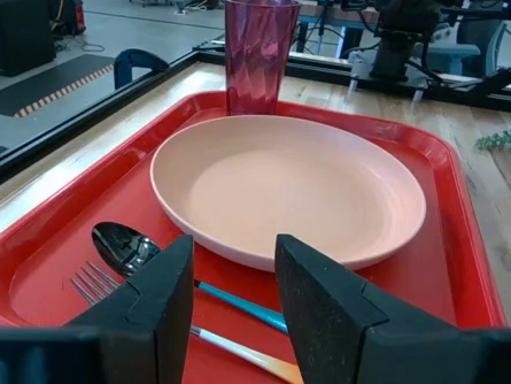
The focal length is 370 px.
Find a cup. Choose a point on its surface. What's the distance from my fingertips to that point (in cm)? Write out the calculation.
Where the fingertips would meet: at (240, 253), depth ≈ 11.0 cm
Cup: at (261, 14), depth ≈ 40.2 cm
Ahead = object depth - fingertip depth = 40.2 - 11.0 = 29.2 cm
Right of the fingertips ≈ 5.0 cm
Down from the fingertips ≈ -20.8 cm
Total distance = √(ahead² + right² + down²) = √(29.2² + 5.0² + (-20.8)²) = 36.2 cm
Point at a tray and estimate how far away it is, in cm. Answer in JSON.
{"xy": [436, 273], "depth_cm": 29.8}
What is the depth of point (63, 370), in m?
0.036
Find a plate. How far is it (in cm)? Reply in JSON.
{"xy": [261, 177], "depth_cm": 39.7}
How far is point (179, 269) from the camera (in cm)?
8.1
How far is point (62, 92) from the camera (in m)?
2.796
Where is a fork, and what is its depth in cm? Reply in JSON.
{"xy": [100, 284], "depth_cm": 27.6}
